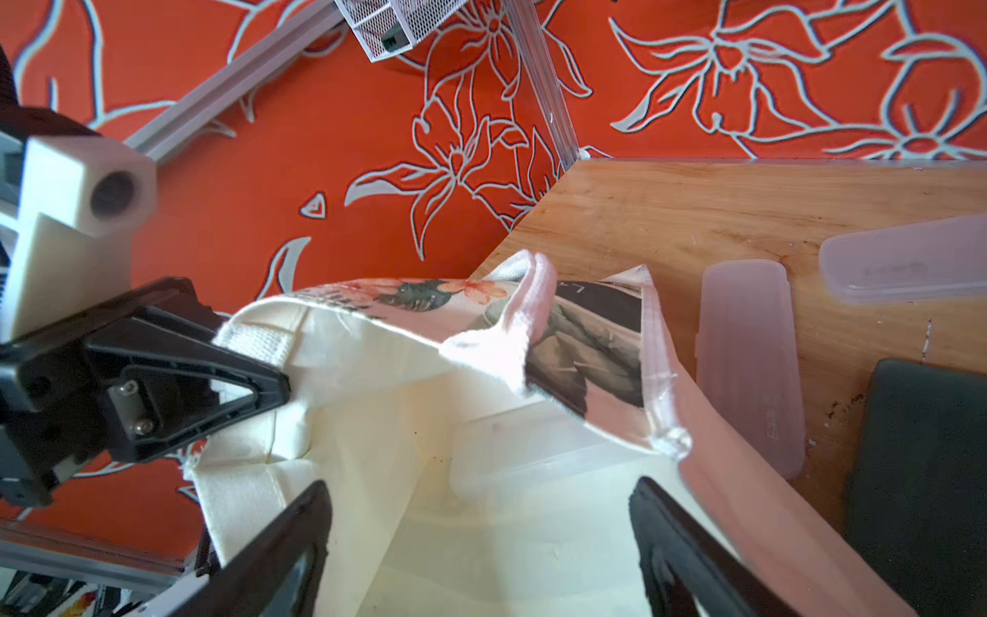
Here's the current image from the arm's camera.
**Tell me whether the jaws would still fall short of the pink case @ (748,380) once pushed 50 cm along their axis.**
No.

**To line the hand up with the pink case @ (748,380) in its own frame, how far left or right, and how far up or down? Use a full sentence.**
To center the pink case @ (748,380) on the tool axis, the gripper moves 25.3 cm right and 12.3 cm down.

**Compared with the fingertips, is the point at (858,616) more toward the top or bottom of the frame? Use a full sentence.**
The point at (858,616) is closer to the bottom edge than the fingertips.

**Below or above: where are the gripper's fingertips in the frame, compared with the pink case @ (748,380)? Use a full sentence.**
The gripper's fingertips appear below the pink case @ (748,380) in the frame.

